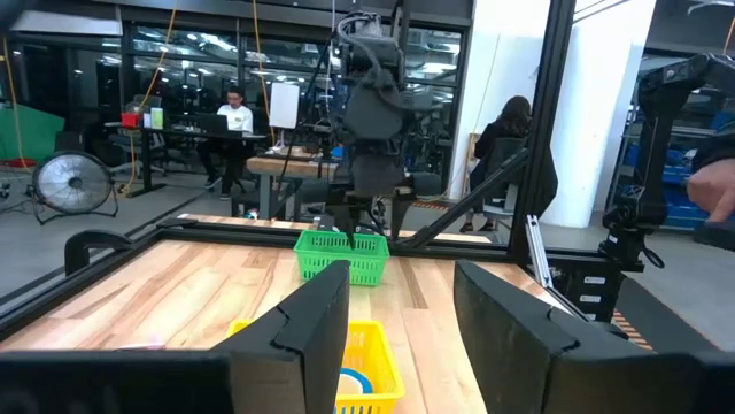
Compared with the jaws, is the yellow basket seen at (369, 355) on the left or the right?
left
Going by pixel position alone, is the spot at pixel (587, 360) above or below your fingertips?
below
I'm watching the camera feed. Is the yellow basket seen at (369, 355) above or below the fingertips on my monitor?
below
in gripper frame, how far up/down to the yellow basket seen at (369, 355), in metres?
down: 0.219m
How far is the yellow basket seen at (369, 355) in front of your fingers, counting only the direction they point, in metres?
0.216m
